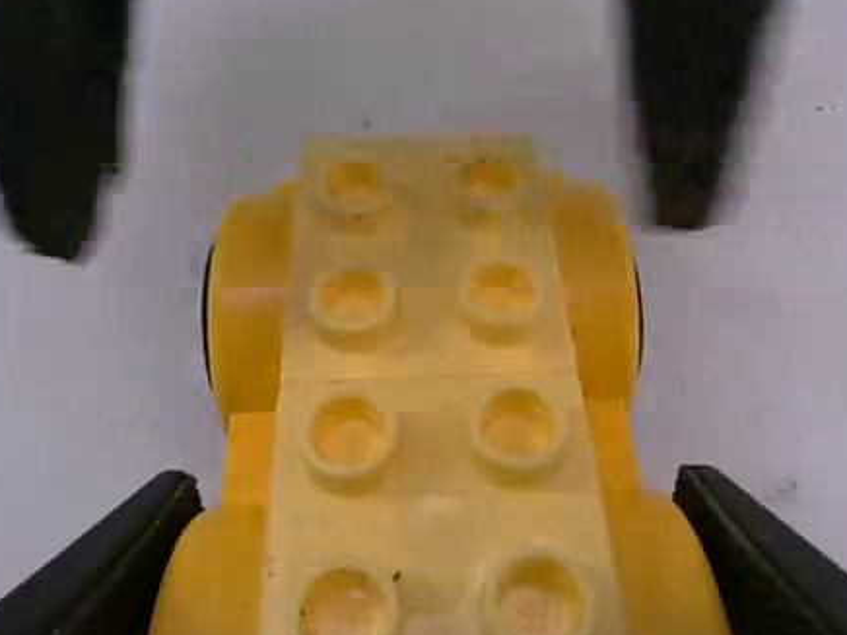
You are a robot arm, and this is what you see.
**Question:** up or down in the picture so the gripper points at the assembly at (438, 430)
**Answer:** up

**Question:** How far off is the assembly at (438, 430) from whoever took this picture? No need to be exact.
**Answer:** approximately 7 cm

